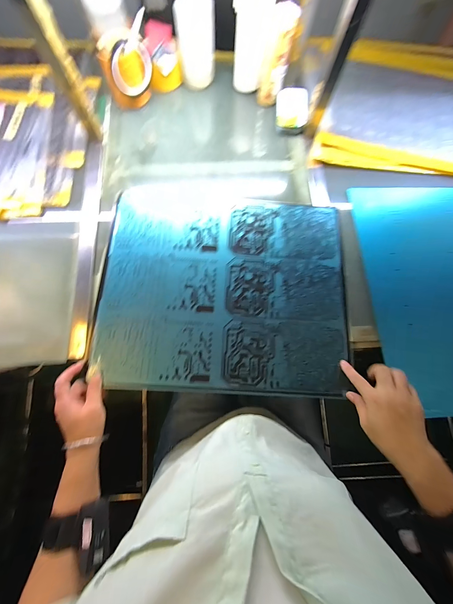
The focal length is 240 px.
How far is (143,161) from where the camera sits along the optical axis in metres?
0.555

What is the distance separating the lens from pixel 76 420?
1.240ft

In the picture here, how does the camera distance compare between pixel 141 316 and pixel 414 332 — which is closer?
pixel 141 316

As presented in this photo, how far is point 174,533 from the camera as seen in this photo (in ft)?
0.675

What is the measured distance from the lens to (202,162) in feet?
1.812

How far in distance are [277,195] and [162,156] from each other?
0.283 metres

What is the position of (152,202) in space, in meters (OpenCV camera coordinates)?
(-0.160, -0.216, 0.521)

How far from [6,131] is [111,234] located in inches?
13.85

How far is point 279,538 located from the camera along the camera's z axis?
0.682 feet

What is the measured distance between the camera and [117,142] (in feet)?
1.841

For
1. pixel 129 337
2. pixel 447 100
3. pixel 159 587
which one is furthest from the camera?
pixel 447 100

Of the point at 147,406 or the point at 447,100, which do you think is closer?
the point at 447,100

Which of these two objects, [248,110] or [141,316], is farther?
[248,110]

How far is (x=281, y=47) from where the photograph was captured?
1.641 feet

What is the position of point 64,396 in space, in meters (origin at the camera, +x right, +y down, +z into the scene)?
(-0.260, 0.152, 0.386)

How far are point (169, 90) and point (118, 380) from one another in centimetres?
68.3

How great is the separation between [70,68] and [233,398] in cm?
70.4

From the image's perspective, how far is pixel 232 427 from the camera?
0.380 m

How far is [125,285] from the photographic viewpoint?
472 millimetres

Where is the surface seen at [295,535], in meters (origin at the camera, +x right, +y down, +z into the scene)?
(0.060, 0.206, 0.212)

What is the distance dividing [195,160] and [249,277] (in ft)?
1.010

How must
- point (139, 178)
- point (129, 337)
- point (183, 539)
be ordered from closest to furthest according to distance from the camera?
point (183, 539)
point (129, 337)
point (139, 178)

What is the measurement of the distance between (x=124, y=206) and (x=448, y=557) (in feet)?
2.403
